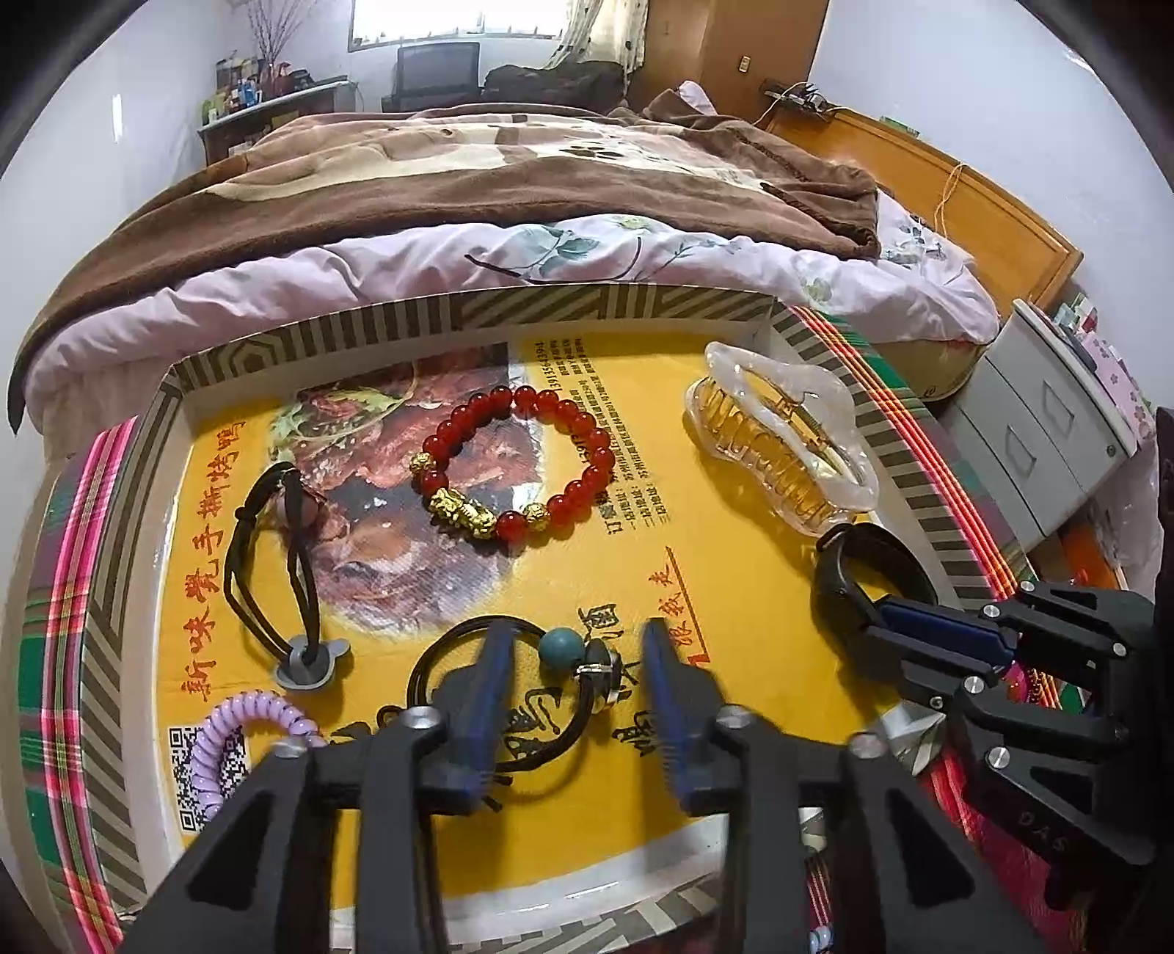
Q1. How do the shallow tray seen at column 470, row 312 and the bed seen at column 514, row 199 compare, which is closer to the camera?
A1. shallow tray

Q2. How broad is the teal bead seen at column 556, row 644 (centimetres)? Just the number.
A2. 1.3

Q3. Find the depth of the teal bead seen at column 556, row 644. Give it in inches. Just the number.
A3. 4.8

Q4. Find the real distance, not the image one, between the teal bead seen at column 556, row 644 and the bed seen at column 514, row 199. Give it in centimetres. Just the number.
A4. 56.1

